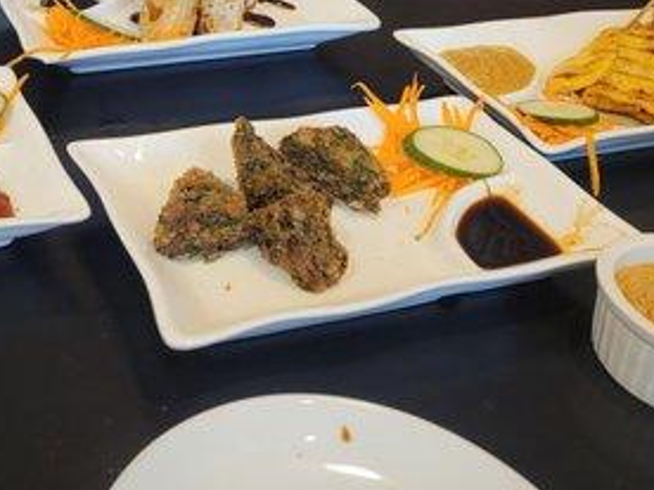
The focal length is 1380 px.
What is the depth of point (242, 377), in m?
0.559
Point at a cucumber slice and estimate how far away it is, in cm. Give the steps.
Pixel: (453, 152)
Opposite edges: (406, 140), (501, 164)
Size in the image = sqrt((501 - 406)**2 + (164 - 140)**2) = 98 px
True size ~ 4.8 cm
Distance from the camera = focal length * true size / size in the image = 1380 * 4.8 / 98 = 67.6 cm
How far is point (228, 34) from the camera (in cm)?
75.6
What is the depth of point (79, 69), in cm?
74.8
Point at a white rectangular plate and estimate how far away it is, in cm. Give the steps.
Pixel: (368, 237)
Opposite edges: (117, 233), (633, 233)
Size in the image = 633 - 117 = 516 px
True size ~ 23.1 cm
Distance from the camera = focal length * true size / size in the image = 1380 * 23.1 / 516 = 61.8 cm
